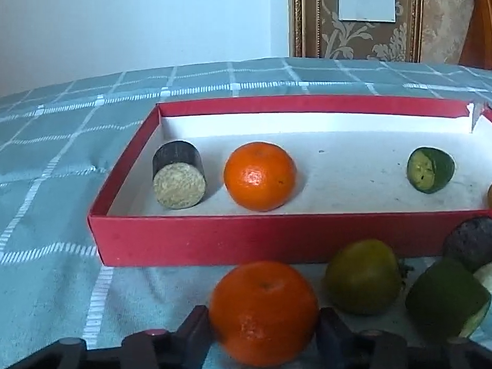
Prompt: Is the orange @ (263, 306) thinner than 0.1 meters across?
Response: yes

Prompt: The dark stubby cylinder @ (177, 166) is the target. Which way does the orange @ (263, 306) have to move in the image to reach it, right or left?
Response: left

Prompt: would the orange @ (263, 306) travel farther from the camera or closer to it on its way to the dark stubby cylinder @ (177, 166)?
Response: farther

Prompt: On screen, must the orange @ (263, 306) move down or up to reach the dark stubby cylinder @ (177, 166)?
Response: up

